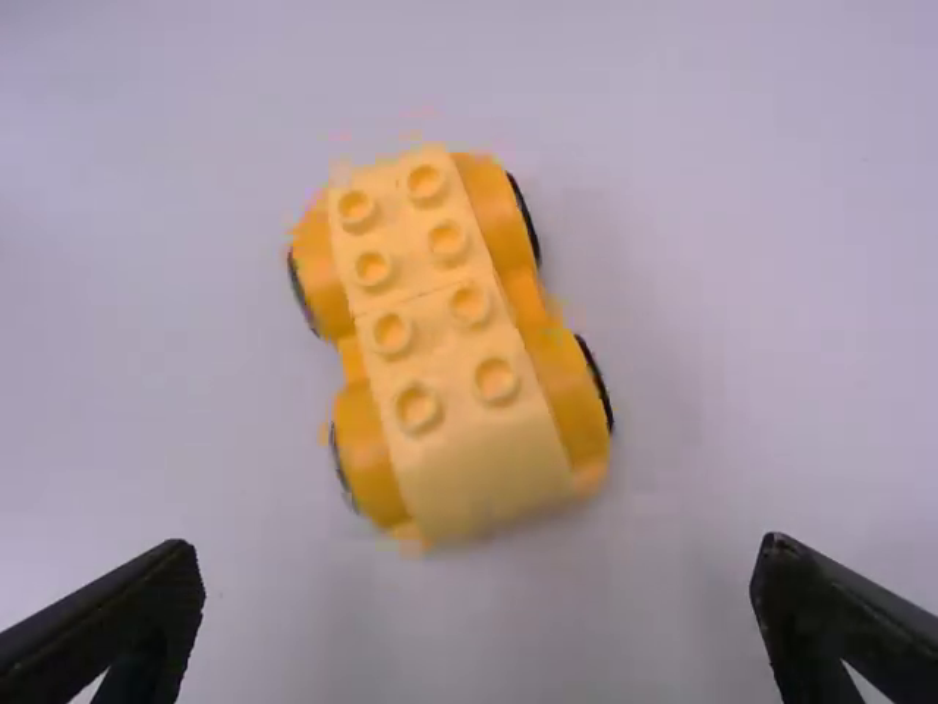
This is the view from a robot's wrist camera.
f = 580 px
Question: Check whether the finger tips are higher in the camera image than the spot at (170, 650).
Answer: Yes.

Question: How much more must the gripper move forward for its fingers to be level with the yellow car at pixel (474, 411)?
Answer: Roughly 2.4cm.

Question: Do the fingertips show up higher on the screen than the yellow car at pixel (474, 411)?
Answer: No.

